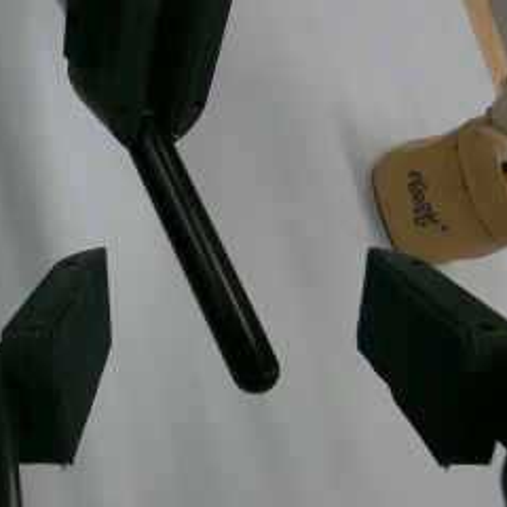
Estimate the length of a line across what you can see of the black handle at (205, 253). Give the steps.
Physical size: about 1.1 cm
Endpoints: (182, 264), (223, 245)
Size in pixels = sqrt((223 - 182)^2 + (264 - 245)^2) = 45 px
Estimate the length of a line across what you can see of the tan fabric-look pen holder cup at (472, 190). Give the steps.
Physical size: about 7.2 cm
Endpoints: (458, 128), (488, 254)
Size in pixels = sqrt((488 - 458)^2 + (254 - 128)^2) = 130 px
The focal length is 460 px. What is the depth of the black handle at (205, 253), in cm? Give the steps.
Depth = focal length * physical size / size in pixels = 460 * 1.1 / 45 = 11.2 cm
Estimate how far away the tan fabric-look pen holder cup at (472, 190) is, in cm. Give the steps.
Depth = focal length * physical size / size in pixels = 460 * 7.2 / 130 = 25.5 cm
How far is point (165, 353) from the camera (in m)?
0.205
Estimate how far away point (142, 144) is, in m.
0.117
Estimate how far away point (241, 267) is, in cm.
23.5
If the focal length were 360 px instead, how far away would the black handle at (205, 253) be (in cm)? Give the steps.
Depth = focal length * physical size / size in pixels = 360 * 1.1 / 45 = 8.8 cm
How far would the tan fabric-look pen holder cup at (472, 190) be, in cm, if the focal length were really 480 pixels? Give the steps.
Depth = focal length * physical size / size in pixels = 480 * 7.2 / 130 = 26.6 cm
